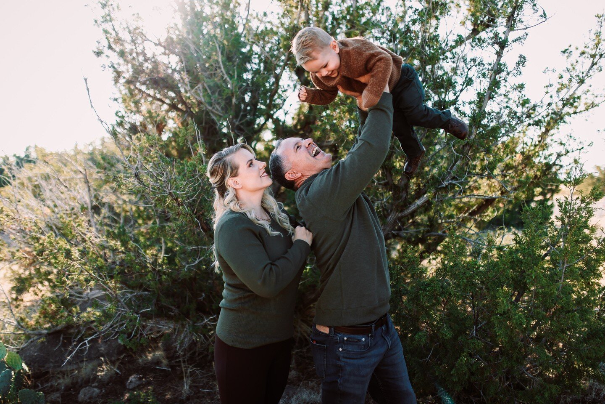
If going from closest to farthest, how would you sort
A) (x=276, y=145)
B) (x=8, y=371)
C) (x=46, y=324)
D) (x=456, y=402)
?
(x=276, y=145) < (x=456, y=402) < (x=8, y=371) < (x=46, y=324)

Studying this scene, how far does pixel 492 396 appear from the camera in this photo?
302cm

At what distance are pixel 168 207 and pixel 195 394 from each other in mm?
2009

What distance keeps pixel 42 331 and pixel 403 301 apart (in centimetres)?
386

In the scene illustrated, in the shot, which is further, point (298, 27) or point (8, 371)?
point (298, 27)

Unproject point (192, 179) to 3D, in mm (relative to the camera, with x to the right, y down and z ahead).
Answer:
(-952, -198, 3678)

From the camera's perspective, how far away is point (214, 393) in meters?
4.36

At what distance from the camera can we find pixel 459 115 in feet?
13.1

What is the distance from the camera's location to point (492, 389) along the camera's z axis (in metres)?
2.90

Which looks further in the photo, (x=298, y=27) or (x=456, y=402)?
(x=298, y=27)

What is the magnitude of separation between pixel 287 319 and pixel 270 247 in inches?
16.9

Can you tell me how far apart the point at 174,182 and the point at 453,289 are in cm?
242

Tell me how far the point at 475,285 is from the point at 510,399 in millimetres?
787

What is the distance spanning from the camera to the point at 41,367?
4.91m

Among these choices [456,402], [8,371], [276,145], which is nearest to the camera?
[276,145]

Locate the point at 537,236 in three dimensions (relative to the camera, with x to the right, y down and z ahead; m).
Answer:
(1.61, 0.24, 2.92)

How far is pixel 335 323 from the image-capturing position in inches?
85.0

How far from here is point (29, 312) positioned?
479 cm

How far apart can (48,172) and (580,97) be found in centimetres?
581

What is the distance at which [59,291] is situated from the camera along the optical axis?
427cm

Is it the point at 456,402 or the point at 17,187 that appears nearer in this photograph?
the point at 456,402

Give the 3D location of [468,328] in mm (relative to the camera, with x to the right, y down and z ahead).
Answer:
(1189, 908, 3055)

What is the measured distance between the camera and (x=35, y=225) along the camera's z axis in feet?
14.1
